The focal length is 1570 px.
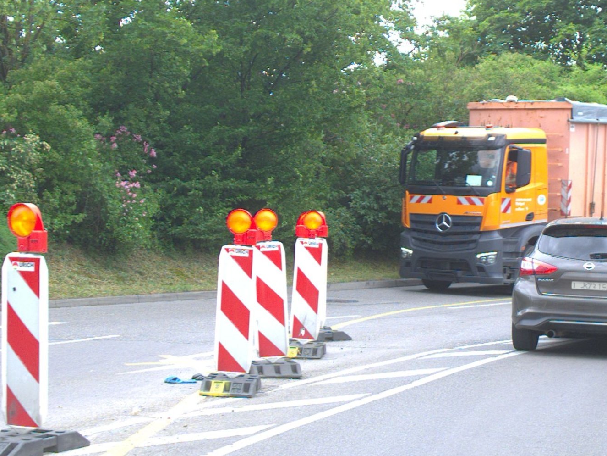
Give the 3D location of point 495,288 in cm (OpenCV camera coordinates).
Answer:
(382, 119, 3122)

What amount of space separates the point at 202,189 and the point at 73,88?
523cm

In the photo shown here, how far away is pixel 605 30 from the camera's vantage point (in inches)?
1932

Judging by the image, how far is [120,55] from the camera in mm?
28695

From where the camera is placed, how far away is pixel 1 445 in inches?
359

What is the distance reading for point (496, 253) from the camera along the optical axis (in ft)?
97.4

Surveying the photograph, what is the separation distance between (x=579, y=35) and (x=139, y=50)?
2417 centimetres

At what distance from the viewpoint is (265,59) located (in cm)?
3162

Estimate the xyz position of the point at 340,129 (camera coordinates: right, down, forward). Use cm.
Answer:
(87, -229, 3665)

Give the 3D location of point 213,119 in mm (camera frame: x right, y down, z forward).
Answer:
(-1750, -2099, 30564)

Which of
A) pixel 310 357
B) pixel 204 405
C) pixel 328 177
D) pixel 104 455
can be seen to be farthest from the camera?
pixel 328 177

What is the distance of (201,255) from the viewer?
100ft

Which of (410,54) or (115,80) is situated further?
(410,54)

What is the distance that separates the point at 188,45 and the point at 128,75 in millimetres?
1313

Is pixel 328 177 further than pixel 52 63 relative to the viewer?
Yes

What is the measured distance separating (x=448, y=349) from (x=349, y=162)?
1969cm

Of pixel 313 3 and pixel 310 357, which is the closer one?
pixel 310 357

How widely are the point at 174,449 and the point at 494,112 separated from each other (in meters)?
24.1

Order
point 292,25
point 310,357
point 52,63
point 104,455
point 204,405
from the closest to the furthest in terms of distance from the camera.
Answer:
point 104,455 → point 204,405 → point 310,357 → point 52,63 → point 292,25

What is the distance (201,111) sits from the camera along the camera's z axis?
99.5 feet

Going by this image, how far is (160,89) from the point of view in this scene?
28284mm

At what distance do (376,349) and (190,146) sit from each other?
1398cm

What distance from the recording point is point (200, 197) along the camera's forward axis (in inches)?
1181
